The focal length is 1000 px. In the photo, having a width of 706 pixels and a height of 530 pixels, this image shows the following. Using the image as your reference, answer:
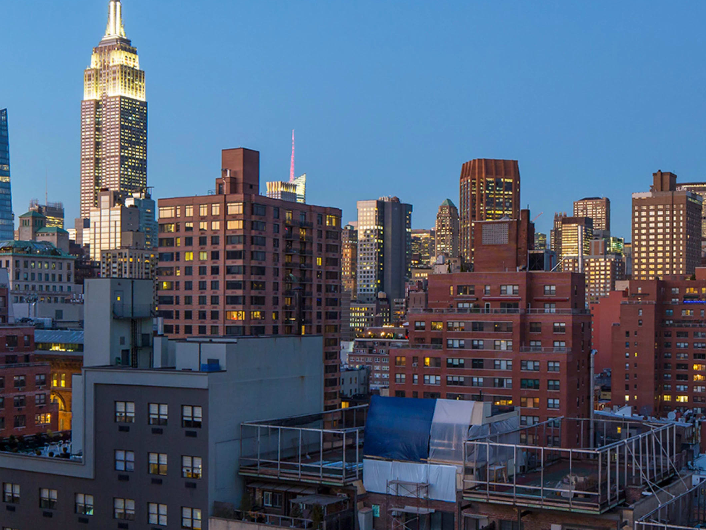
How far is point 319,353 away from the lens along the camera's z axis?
50299 mm

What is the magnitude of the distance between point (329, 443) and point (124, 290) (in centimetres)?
1555

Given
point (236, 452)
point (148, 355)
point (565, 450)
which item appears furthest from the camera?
point (148, 355)

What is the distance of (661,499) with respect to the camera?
38.1 metres

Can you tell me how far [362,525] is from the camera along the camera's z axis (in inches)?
1605

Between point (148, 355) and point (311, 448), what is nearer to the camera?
point (311, 448)

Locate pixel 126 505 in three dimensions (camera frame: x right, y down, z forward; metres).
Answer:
(-10.49, 11.17, 47.05)

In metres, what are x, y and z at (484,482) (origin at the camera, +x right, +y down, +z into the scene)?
(5.08, 8.40, 38.56)

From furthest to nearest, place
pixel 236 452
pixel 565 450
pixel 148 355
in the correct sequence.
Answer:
pixel 148 355, pixel 236 452, pixel 565 450

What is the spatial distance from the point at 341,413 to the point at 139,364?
1159 cm

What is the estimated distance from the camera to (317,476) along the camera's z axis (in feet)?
140

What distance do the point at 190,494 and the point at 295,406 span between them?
6.95 m

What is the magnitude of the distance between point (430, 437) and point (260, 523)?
7959 mm

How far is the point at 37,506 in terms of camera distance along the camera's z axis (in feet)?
162

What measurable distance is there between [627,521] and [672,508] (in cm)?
496

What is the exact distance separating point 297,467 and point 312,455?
3.90 meters

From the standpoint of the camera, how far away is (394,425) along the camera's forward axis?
4366cm

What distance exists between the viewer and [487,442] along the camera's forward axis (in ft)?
126

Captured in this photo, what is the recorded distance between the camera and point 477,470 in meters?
39.7

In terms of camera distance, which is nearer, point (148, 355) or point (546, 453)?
point (546, 453)

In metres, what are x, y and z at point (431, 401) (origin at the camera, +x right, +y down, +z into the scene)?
(3.45, 5.93, 43.59)

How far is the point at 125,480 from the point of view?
47.0 m

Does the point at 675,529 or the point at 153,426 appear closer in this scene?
the point at 675,529
